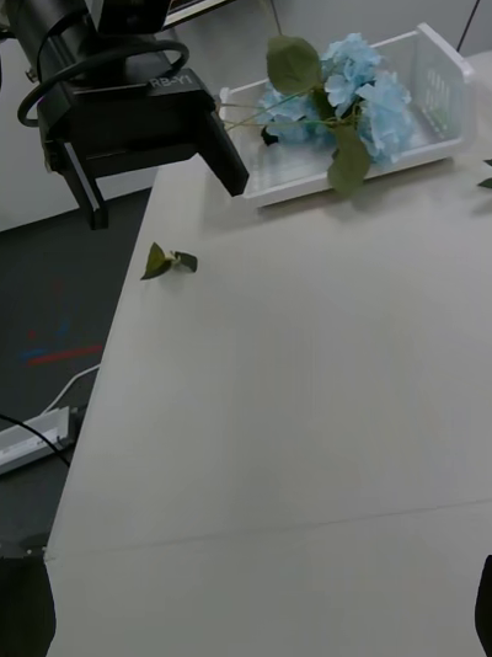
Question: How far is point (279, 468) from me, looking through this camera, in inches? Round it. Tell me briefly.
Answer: I'd say 18 in.

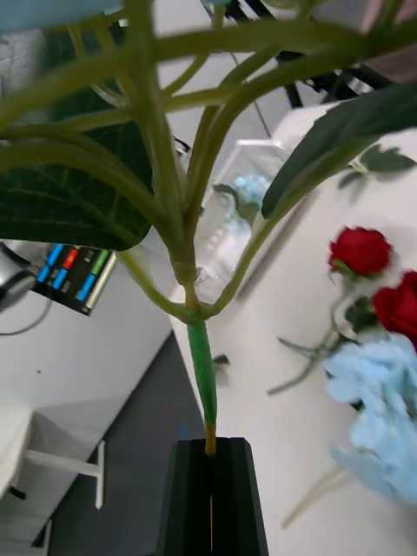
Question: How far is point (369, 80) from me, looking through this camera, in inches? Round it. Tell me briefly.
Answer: I'd say 41 in.

